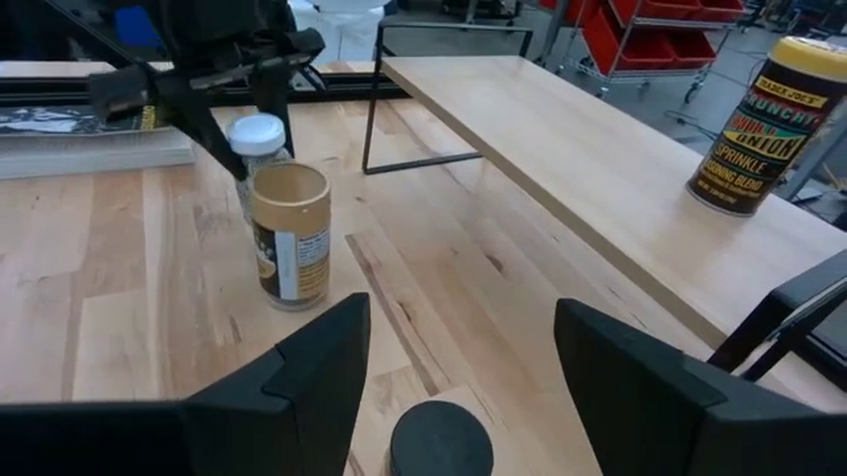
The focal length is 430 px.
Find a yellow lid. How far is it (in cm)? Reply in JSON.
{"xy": [813, 57], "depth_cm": 24.4}
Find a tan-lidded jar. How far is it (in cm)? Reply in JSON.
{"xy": [293, 292], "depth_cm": 34.5}
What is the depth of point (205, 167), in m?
0.501
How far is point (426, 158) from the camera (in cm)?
59.9
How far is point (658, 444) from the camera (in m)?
0.067
